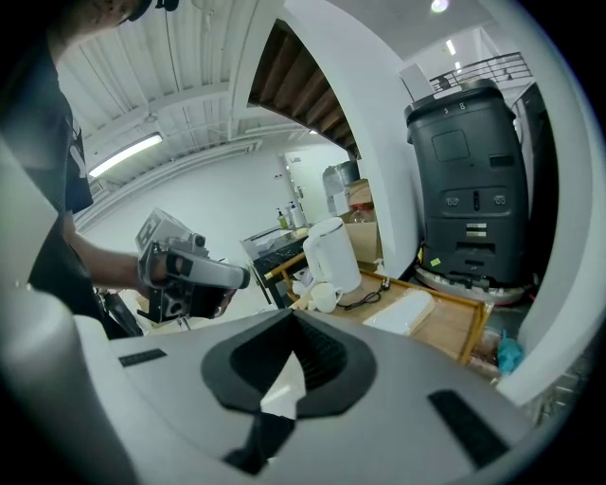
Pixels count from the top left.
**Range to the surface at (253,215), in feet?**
10.3 ft

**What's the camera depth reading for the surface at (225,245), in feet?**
9.7 ft

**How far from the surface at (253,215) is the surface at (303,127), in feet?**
7.7 ft

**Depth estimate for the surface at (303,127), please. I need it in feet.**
9.1 ft

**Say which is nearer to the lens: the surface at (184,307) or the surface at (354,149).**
the surface at (184,307)

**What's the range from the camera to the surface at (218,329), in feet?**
0.2 ft

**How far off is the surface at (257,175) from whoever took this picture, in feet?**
10.2 ft

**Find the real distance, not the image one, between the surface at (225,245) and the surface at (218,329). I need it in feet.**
10.6 ft

